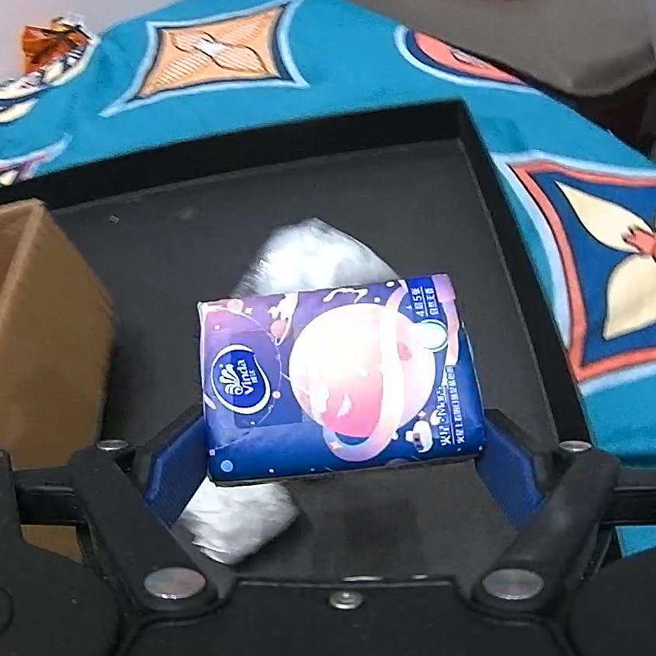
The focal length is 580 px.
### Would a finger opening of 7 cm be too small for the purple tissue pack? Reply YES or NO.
NO

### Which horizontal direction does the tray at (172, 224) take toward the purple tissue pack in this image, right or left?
right

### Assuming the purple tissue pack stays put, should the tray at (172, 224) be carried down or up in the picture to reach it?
down

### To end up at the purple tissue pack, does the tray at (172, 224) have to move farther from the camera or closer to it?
closer

